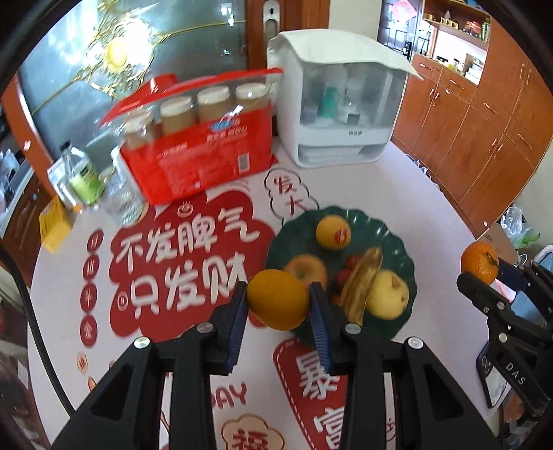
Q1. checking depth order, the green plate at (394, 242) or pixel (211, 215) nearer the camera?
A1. The green plate at (394, 242).

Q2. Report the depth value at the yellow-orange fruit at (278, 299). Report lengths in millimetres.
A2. ~104 millimetres.

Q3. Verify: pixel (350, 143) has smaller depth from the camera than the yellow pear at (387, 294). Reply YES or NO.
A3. NO.

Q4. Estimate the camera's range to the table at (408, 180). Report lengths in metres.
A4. ~0.450 metres.

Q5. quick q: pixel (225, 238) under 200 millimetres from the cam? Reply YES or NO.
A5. NO.

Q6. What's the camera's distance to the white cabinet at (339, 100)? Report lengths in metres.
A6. ~0.335 metres.

